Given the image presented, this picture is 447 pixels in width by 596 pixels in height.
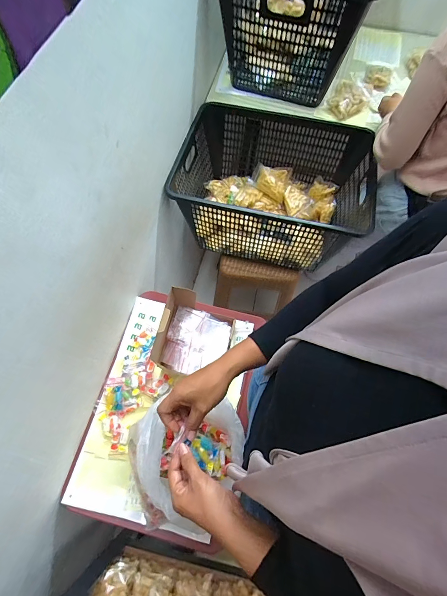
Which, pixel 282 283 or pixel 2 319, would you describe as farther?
pixel 282 283

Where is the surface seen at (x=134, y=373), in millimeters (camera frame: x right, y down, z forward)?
(-212, 179, 697)

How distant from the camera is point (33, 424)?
1.594 ft

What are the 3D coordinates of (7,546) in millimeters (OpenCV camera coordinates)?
(-373, 431, 508)

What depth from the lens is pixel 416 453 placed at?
174 mm

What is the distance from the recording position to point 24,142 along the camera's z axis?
0.343 m

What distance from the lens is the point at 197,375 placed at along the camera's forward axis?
44.6 centimetres

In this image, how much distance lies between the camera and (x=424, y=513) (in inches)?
6.35

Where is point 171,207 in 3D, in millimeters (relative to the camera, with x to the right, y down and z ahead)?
(-151, -263, 851)

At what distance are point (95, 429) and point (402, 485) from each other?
0.664 meters

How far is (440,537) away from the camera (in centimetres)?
15.2

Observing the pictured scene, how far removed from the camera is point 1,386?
400mm

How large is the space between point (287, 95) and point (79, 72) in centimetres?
75.6

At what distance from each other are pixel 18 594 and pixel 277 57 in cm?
136.6

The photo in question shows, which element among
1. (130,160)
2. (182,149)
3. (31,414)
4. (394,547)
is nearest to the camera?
(394,547)

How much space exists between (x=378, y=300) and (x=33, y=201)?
0.410 m

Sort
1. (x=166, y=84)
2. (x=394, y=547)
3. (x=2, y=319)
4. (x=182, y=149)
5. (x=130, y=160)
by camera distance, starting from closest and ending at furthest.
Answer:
(x=394, y=547)
(x=2, y=319)
(x=130, y=160)
(x=166, y=84)
(x=182, y=149)

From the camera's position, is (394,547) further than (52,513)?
No

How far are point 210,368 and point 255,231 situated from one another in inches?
19.39

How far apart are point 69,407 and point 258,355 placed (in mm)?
406

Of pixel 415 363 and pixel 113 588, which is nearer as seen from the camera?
pixel 415 363

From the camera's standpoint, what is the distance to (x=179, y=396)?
43.0cm

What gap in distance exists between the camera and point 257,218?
2.508 ft
